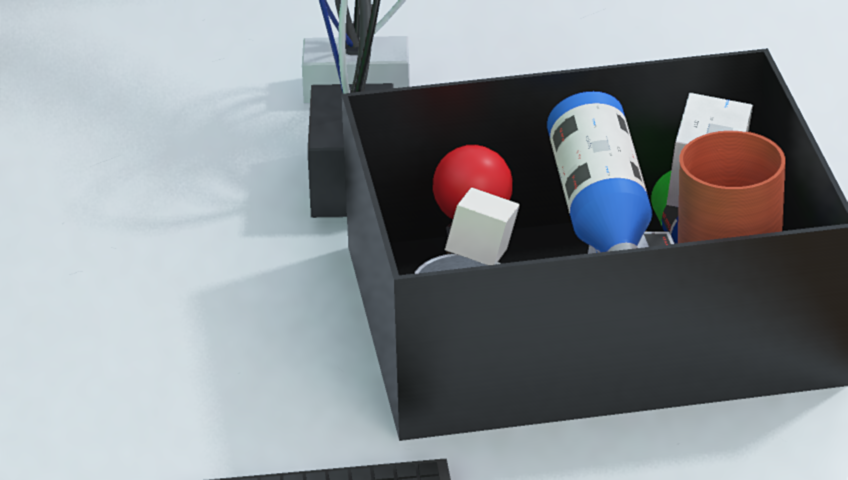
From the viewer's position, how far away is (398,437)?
256.7 centimetres

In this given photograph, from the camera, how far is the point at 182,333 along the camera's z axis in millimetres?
2702

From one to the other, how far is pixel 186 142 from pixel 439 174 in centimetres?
39.3

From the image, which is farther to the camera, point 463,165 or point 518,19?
point 518,19

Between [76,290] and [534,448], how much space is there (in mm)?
485

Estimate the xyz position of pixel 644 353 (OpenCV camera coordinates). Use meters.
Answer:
(0.189, 0.097, 2.557)

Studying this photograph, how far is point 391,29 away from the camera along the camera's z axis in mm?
3143

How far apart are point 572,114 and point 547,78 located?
9.9 centimetres

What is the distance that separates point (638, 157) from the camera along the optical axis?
110.31 inches

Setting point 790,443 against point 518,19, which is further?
point 518,19

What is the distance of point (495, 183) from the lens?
265.6cm

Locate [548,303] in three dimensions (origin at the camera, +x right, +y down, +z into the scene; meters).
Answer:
(0.105, 0.054, 2.509)

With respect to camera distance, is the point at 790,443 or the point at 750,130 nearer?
the point at 790,443

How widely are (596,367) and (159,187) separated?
557mm

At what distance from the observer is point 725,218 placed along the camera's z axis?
2539 millimetres

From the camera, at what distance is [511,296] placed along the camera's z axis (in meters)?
2.499

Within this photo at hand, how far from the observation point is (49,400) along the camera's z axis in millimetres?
2623
